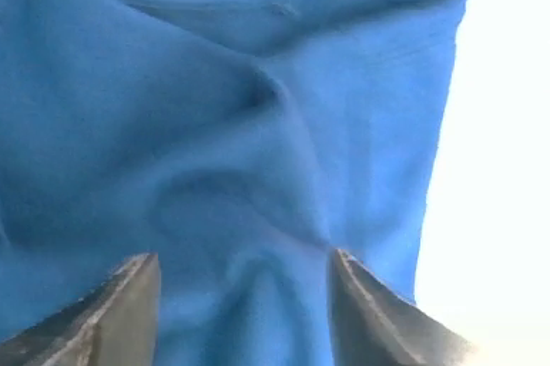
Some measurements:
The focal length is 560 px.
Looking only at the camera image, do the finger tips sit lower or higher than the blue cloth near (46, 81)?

lower

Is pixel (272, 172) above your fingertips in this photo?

yes

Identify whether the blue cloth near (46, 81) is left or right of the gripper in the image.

left

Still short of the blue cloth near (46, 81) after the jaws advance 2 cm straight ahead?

yes

